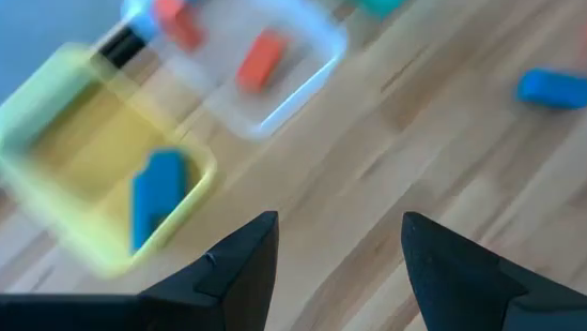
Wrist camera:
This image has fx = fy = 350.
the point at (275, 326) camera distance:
335 mm.
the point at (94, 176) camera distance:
371 mm.
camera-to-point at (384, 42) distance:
381 mm.
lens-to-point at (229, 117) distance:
375 mm.
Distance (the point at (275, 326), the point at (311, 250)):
80 mm.
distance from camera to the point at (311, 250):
345 mm.
